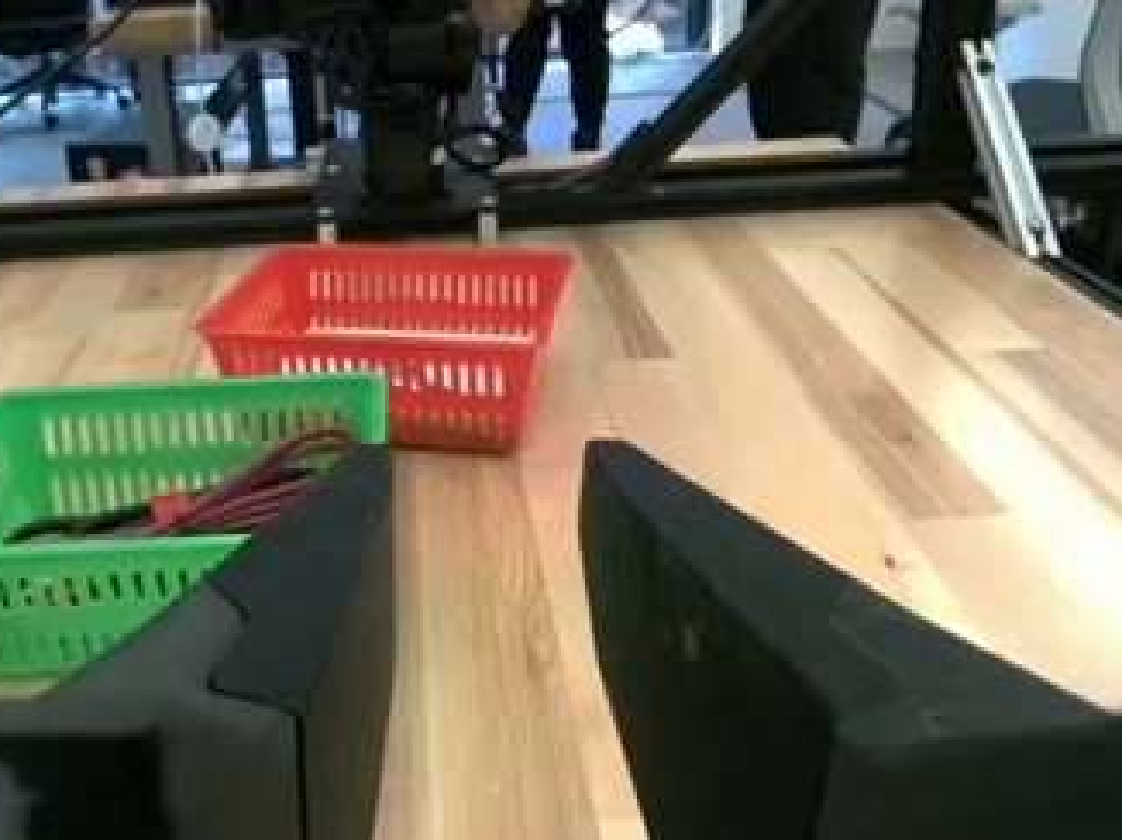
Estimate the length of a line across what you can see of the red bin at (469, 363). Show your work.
Physical span ≈ 15.1 cm
Edges: (207, 341), (541, 350)
Span in the image = sqrt((541 - 207)^2 + (350 - 341)^2) = 334 px
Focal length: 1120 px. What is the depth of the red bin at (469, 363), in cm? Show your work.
Depth = focal length * physical span / span in the image = 1120 * 15.1 / 334 = 50.6 cm
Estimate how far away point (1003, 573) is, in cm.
37.9
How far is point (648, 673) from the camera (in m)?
0.086
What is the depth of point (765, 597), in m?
0.072
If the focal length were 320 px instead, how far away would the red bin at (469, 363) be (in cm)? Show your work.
Depth = focal length * physical span / span in the image = 320 * 15.1 / 334 = 14.5 cm
